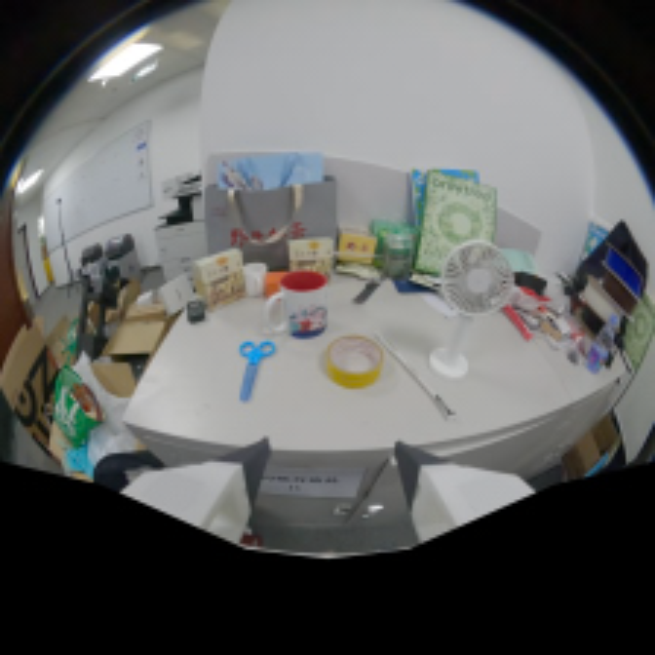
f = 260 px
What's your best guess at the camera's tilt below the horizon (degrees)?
37

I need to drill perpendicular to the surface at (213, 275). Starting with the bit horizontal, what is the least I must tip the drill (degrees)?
0

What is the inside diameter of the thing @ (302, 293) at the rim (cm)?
7.3

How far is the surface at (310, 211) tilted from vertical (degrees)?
1

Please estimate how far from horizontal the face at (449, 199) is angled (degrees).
66

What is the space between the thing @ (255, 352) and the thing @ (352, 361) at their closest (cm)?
9.2

